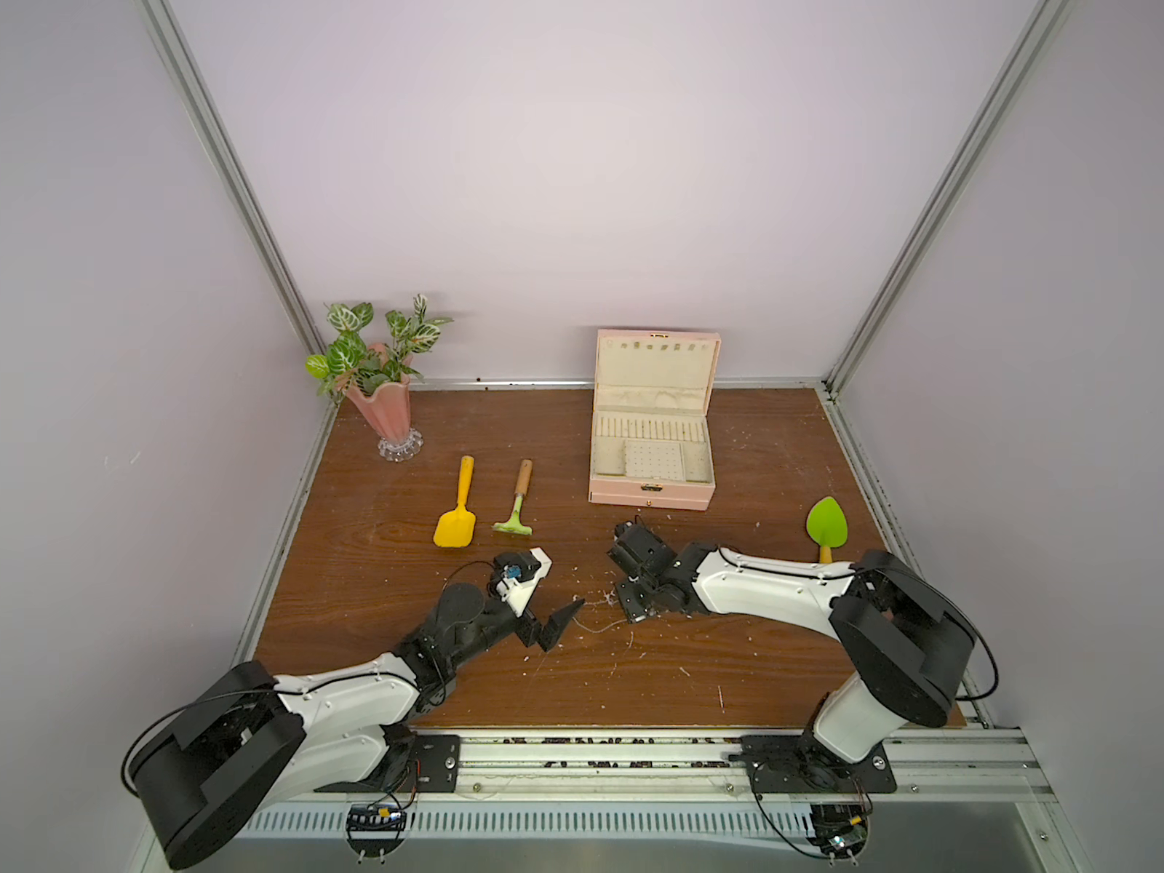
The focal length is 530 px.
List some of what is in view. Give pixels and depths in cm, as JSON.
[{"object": "pink jewelry box", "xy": [653, 440], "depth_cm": 104.9}, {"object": "plant in pink vase", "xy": [378, 377], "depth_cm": 96.6}]
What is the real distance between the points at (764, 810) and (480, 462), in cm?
72.9
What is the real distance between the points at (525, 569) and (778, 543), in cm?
54.8
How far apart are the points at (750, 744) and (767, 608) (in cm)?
33.9
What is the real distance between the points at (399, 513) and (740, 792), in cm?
71.9
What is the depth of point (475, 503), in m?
1.033
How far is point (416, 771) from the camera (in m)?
0.743
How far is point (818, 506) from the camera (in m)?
1.011
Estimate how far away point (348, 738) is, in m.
0.592
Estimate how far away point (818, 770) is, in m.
0.649
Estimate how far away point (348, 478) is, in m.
1.088
